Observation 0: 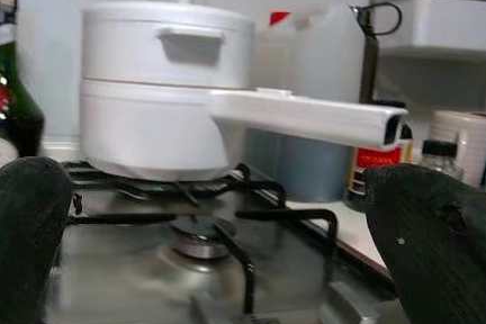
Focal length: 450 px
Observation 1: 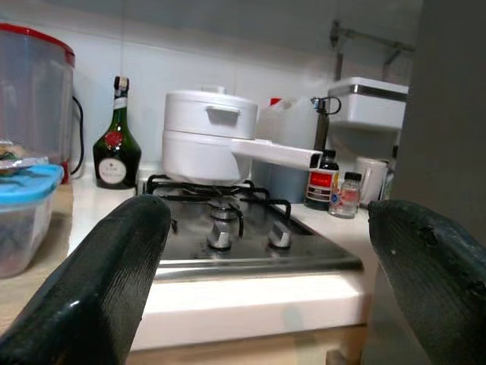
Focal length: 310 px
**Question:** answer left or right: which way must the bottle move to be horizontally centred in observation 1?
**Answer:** left

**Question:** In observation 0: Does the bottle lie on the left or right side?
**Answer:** left

